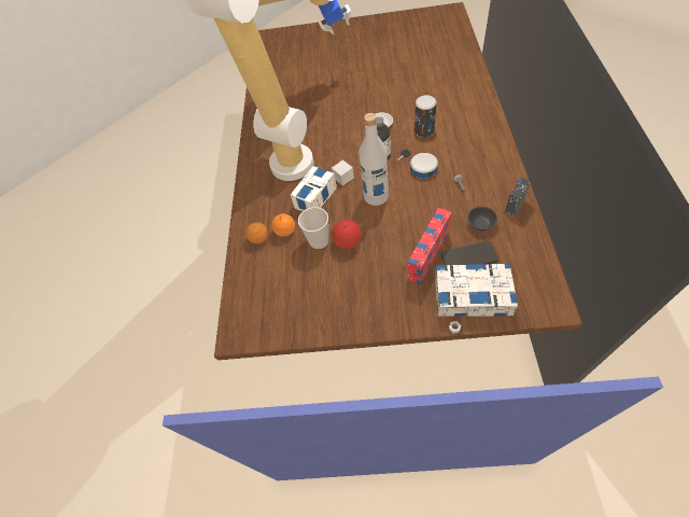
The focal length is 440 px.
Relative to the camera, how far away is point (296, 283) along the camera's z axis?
1215 millimetres

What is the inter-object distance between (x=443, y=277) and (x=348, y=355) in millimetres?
872

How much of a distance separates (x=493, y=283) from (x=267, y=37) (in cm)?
148.4

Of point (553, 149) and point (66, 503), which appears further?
point (66, 503)

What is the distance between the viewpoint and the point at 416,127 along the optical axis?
1.449 m

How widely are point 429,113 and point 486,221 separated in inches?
15.60

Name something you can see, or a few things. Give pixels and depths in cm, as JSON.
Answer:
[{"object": "box", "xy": [475, 290], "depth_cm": 108.2}, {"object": "phone", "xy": [472, 254], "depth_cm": 119.2}, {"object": "can", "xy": [424, 115], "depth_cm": 138.6}]

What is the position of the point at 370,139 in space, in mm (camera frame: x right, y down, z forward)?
(69, -309, 1142)

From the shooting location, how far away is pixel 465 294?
1079 mm

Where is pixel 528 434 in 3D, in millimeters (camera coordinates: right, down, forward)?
(462, 444, 1107)

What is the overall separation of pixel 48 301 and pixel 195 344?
854 mm

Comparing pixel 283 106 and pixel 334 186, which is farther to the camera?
pixel 334 186

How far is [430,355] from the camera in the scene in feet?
5.996

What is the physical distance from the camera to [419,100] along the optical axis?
4.539 ft

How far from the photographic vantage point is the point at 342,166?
1.370m

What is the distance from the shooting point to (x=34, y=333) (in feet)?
6.906

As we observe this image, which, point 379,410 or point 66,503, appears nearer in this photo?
point 379,410

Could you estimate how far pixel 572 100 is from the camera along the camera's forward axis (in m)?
1.256
